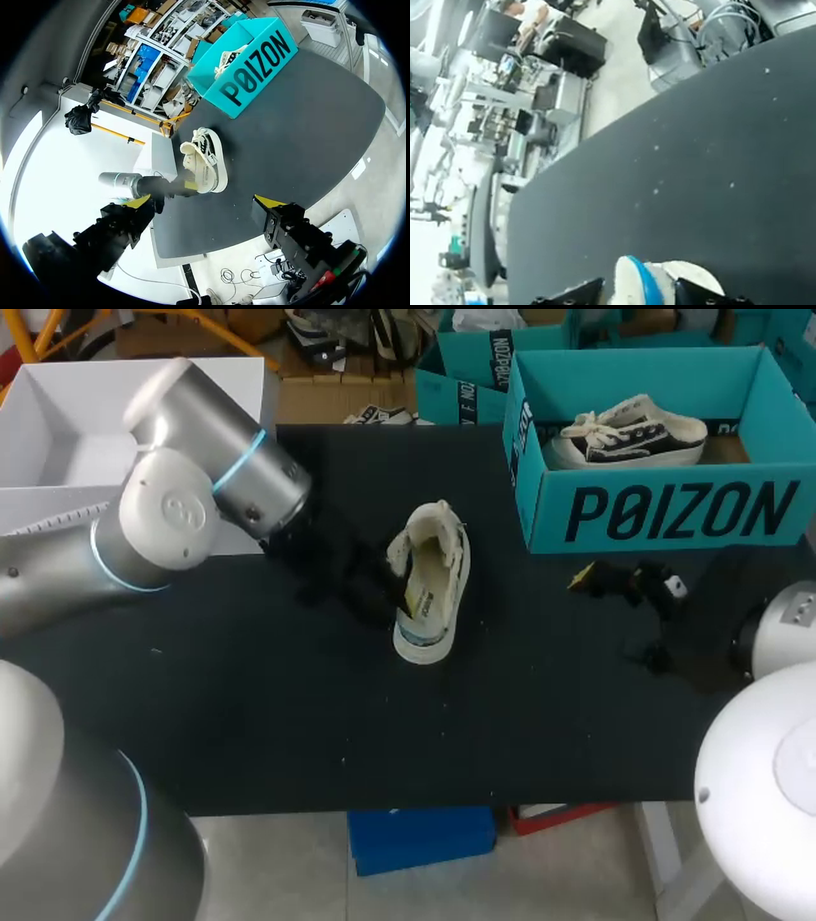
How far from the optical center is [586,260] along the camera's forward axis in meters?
0.265

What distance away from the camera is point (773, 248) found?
0.373 feet

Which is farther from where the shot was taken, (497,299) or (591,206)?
(497,299)

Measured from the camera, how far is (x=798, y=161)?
0.386 ft

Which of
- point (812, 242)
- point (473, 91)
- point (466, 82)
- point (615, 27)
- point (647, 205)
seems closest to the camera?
point (812, 242)

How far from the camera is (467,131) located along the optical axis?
2996mm

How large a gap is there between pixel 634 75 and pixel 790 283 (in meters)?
1.656

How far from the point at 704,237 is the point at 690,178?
1.96 inches

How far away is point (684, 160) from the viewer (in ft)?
0.638

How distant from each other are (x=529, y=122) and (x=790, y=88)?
2374mm

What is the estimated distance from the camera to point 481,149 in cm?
327.4

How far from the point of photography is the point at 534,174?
2.533 m

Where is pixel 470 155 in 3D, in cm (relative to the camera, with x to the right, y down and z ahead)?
(-256.4, -6.3, 365.2)

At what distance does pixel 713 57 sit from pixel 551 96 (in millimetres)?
1380

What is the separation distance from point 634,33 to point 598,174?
6.128ft

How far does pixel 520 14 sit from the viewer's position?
201.0cm

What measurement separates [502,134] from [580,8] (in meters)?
2.414

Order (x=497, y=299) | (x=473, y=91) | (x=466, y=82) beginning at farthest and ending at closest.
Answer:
1. (x=473, y=91)
2. (x=466, y=82)
3. (x=497, y=299)

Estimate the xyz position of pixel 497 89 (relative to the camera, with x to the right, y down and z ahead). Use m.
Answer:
(-1.028, -0.597, 1.851)

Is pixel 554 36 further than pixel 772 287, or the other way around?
pixel 554 36

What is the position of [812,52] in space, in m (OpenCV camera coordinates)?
(0.149, -0.090, 0.122)

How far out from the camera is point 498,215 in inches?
43.91

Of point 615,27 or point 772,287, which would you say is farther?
point 615,27
